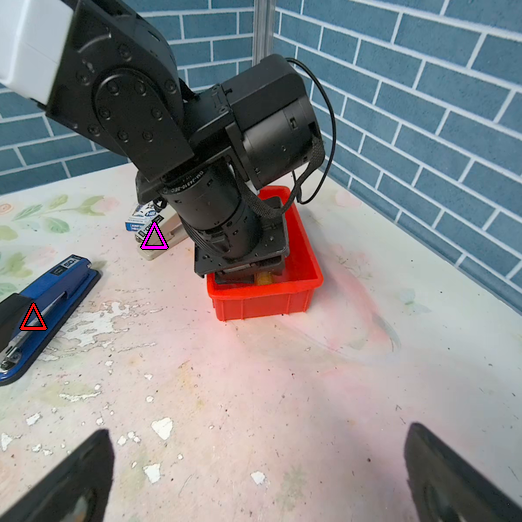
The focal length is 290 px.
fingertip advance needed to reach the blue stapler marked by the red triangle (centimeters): 20.4
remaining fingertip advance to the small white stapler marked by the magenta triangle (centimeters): 33.6
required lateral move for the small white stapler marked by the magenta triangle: left
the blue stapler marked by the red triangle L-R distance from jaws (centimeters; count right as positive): -23.6
